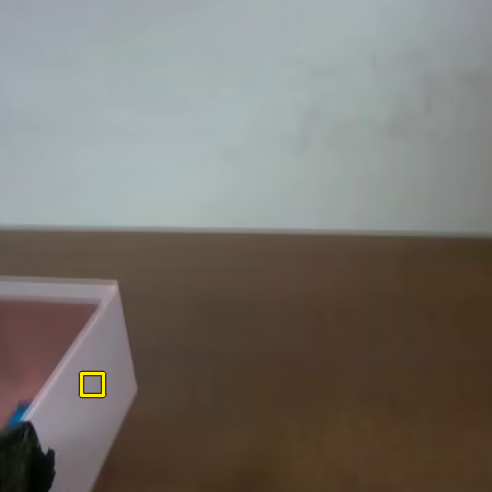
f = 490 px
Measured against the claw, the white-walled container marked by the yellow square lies left.
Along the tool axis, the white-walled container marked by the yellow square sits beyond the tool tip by 159 mm.
